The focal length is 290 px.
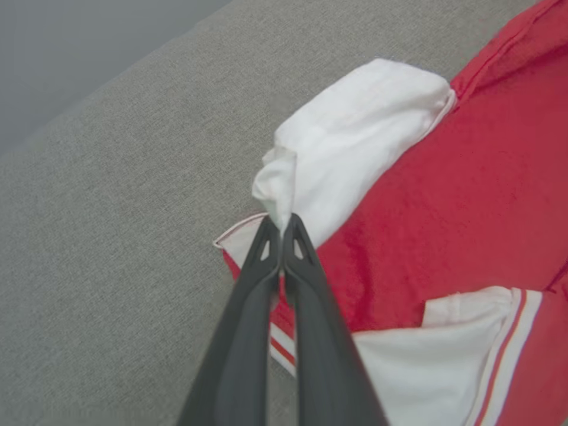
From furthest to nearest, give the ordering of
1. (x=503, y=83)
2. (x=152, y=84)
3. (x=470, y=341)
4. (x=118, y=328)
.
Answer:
(x=152, y=84) > (x=503, y=83) > (x=118, y=328) > (x=470, y=341)

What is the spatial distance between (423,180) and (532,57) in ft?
0.45

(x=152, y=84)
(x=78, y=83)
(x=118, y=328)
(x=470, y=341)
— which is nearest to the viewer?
(x=470, y=341)

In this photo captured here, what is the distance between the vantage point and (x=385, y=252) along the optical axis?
0.19 metres

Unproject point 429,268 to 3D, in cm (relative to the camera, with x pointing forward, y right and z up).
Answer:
(19.0, 9.4, -3.5)

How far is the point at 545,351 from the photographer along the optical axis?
6.69 inches

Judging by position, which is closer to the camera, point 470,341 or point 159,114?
point 470,341

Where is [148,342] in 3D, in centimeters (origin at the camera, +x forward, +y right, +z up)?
(18.7, -9.0, -8.6)

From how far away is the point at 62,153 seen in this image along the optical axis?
9.55 inches

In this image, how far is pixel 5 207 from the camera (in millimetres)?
231

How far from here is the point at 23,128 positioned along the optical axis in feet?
1.46

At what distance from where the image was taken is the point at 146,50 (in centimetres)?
45.2

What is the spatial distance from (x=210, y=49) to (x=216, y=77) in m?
0.04

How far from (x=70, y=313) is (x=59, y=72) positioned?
407 mm

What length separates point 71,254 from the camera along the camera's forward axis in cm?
20.9

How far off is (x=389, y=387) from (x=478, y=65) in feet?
0.77

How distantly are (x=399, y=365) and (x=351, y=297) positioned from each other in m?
0.04

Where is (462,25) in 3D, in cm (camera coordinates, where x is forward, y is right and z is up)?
(24.3, 15.3, 16.1)

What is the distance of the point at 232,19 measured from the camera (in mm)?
274

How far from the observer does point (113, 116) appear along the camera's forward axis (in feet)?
0.82

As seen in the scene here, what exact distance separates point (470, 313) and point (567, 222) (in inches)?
3.84

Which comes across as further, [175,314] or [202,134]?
[202,134]

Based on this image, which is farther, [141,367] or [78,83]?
[78,83]
